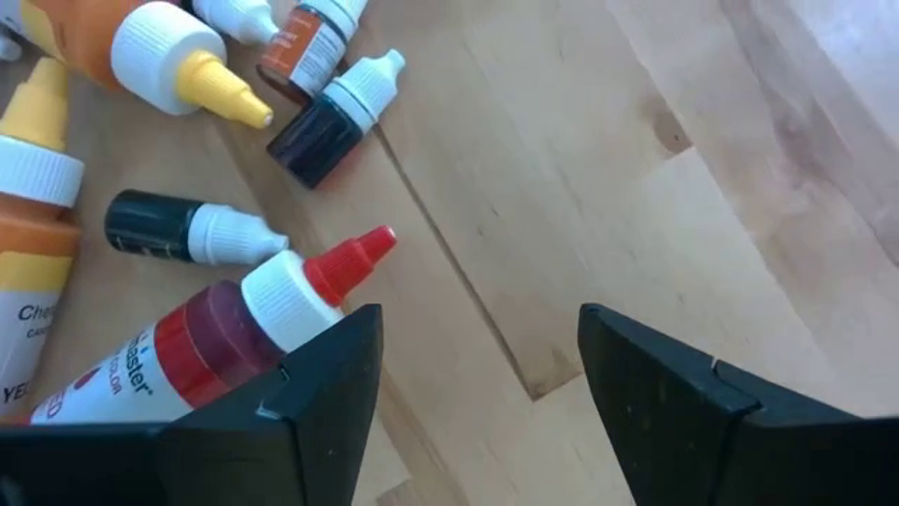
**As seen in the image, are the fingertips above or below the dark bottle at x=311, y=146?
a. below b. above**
a.

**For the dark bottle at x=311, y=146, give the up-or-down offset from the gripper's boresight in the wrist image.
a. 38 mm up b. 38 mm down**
a.

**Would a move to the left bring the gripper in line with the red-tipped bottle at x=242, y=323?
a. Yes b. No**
a.

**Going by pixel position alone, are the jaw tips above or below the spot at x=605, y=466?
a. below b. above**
b.

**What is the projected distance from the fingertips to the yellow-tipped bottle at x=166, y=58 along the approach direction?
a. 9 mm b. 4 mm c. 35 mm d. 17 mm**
c.

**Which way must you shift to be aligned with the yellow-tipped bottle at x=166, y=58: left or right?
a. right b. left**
b.

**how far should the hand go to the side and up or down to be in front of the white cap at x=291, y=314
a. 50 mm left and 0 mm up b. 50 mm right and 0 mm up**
a.

